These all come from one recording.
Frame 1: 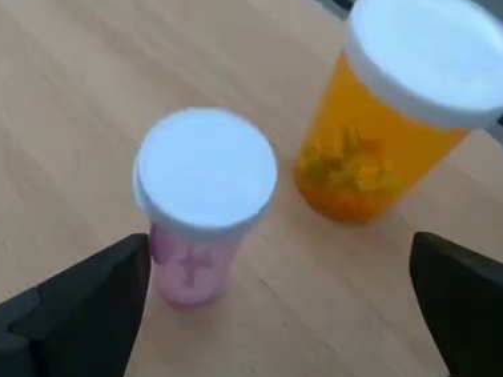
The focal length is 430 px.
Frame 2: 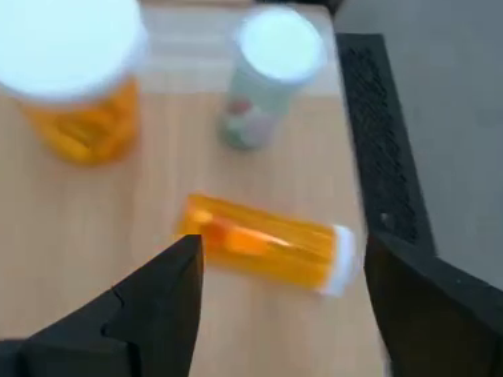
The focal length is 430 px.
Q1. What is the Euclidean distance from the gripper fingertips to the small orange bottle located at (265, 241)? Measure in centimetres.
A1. 6.0 cm

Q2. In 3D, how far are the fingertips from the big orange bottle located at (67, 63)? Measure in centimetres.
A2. 7.2 cm

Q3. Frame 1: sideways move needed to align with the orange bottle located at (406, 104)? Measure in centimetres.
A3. right: 2.6 cm

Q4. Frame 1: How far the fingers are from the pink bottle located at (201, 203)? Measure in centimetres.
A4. 4.0 cm

